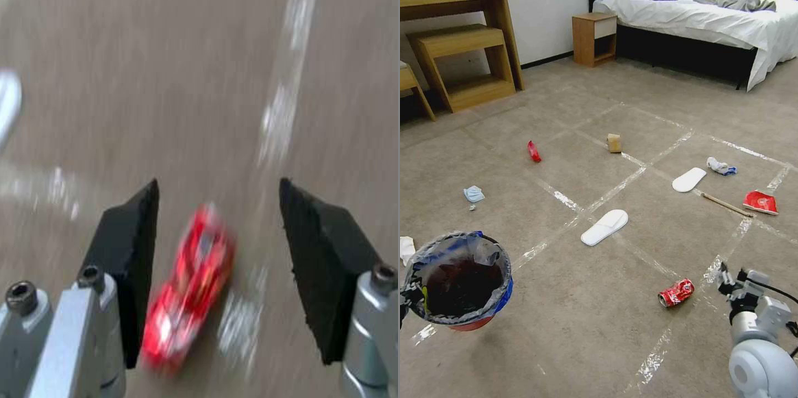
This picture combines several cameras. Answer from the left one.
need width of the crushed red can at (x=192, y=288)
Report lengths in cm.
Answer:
5.8 centimetres.
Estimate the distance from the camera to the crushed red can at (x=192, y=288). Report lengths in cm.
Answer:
38.3 centimetres.
